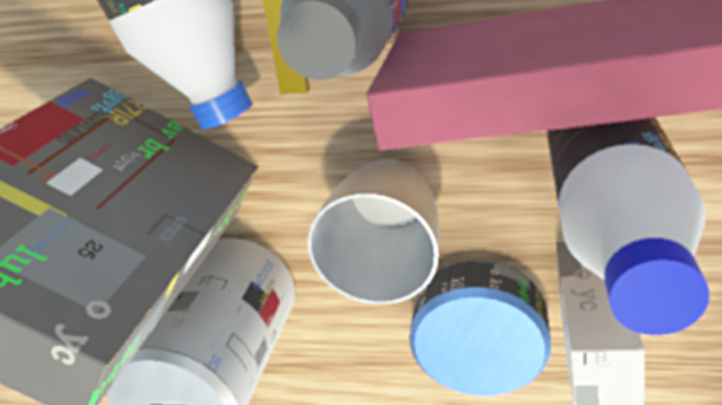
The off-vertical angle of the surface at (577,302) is 0°.
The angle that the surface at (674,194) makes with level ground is 67°.
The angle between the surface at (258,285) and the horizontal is 90°.
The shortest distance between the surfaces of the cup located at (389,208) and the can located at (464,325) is 27 mm.
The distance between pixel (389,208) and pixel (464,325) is 82 mm.
